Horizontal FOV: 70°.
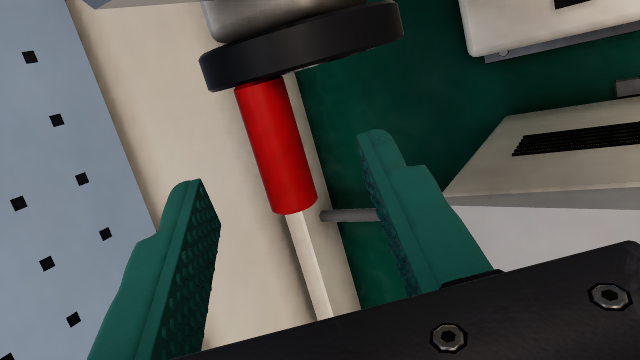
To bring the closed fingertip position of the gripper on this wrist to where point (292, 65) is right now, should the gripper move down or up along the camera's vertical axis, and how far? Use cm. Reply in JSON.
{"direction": "up", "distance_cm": 3.7}

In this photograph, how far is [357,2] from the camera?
0.17m

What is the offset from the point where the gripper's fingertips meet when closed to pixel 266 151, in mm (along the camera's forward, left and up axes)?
(4, 7, 10)

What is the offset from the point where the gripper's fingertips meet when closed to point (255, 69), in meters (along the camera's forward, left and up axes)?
(-0.005, 0.009, 0.036)

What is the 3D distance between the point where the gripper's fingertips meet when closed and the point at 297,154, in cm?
1.2

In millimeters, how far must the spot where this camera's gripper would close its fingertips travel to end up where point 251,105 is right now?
28

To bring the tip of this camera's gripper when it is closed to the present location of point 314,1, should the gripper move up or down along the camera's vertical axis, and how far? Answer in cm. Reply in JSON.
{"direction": "up", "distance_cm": 5.9}

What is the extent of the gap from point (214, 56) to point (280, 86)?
0.03 m

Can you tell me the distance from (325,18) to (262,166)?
2.12 inches

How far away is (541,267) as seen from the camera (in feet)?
0.21

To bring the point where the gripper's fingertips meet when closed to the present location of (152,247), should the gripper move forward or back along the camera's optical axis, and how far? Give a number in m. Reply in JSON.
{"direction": "back", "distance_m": 0.035}

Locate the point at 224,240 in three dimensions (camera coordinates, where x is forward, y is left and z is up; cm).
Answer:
(51.4, 10.8, -6.9)

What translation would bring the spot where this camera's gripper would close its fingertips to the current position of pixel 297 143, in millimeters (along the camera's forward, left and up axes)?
(7, -4, 13)

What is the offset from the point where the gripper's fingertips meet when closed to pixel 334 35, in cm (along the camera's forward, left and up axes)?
(-0.9, -1.6, 4.6)

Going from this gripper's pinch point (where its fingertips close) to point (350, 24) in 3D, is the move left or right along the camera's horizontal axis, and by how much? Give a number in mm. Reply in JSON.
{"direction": "right", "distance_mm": 21}

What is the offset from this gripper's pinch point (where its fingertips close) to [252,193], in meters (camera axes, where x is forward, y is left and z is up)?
(0.404, 0.071, -0.016)

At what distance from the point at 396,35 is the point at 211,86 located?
0.225 ft

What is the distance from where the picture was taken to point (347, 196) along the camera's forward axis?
0.61 m

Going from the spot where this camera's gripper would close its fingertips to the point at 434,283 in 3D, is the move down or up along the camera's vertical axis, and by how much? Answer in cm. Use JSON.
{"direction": "down", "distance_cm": 1.9}

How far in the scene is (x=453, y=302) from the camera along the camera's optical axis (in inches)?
2.45
